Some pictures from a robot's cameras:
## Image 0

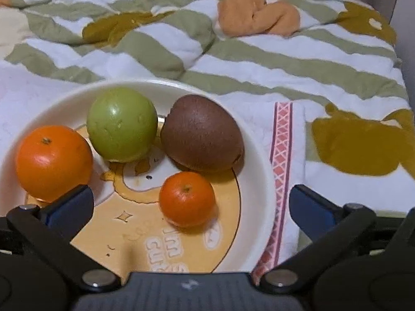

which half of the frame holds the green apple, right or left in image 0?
Left.
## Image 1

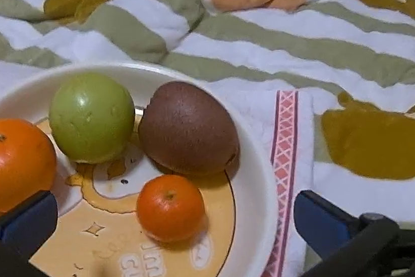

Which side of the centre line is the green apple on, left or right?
Left.
